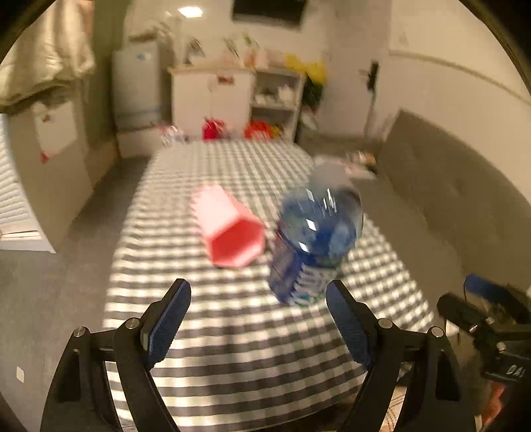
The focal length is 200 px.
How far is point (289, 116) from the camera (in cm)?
190.2
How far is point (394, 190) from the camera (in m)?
0.914
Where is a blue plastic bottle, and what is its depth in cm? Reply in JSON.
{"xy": [321, 216], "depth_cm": 14.0}
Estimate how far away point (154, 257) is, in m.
0.219
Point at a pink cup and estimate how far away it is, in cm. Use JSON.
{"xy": [233, 234], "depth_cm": 20.3}
